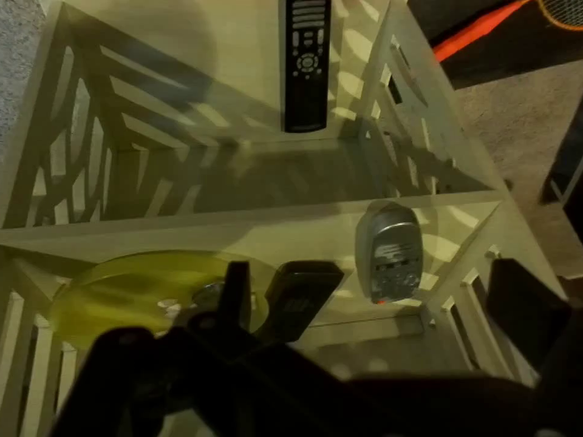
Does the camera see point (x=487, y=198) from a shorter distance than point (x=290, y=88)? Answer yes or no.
yes
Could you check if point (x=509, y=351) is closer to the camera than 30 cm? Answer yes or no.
no
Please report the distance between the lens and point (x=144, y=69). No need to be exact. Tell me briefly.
Maybe 56 cm.
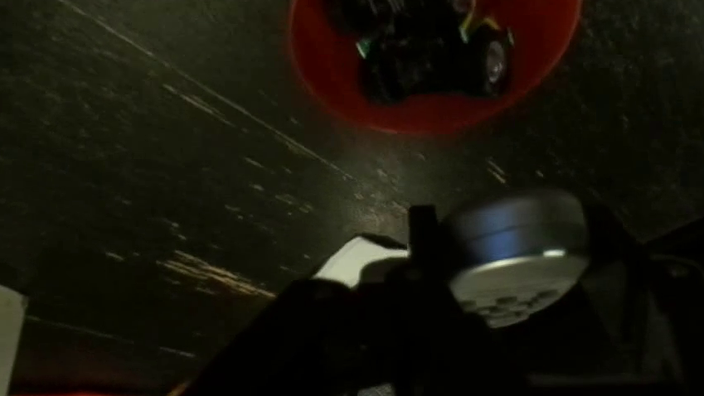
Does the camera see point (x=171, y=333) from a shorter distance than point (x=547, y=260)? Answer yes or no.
no
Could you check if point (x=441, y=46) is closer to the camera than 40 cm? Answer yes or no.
yes
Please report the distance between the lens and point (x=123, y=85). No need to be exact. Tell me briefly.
Maybe 31 cm.
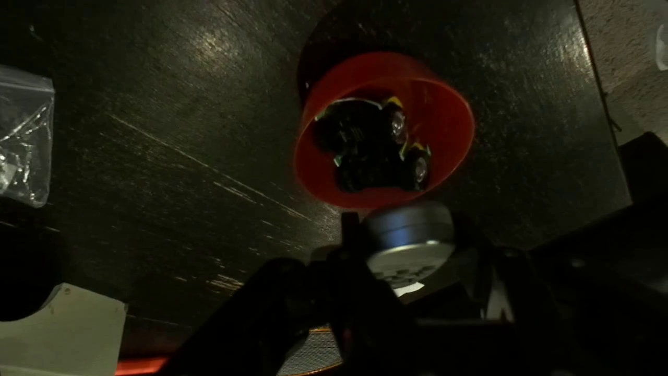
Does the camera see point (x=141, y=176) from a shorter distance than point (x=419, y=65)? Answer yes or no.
no
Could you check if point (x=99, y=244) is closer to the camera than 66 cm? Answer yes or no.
yes
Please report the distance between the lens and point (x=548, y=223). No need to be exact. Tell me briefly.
Maybe 46 cm.
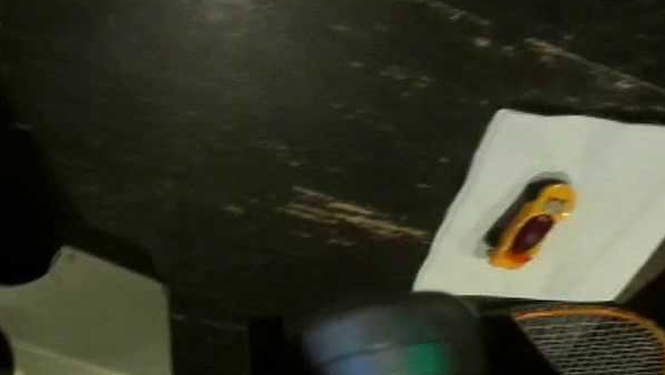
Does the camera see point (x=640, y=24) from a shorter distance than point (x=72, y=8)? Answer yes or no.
no
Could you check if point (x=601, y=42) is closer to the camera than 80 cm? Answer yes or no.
yes
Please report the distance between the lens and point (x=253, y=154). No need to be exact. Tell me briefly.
Maybe 48 cm.
